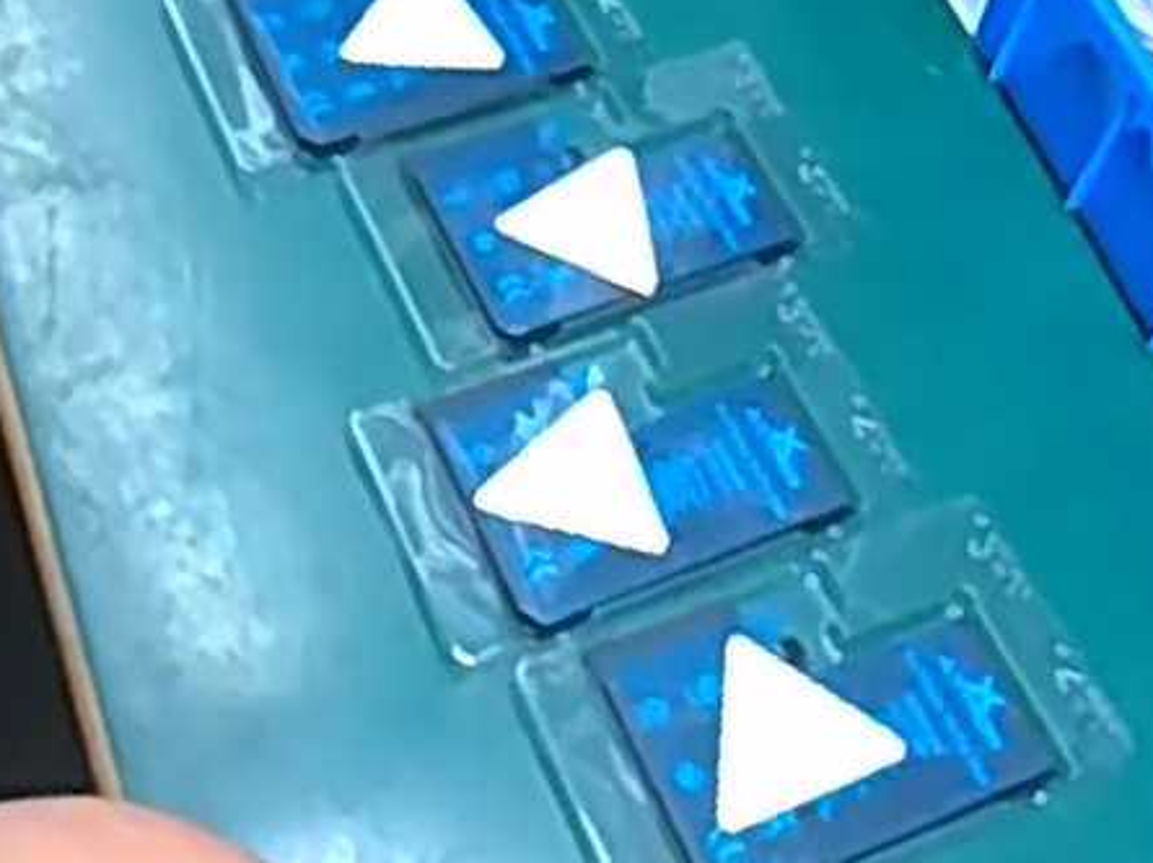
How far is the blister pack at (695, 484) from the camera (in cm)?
50.9
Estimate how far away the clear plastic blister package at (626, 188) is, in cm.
55.5
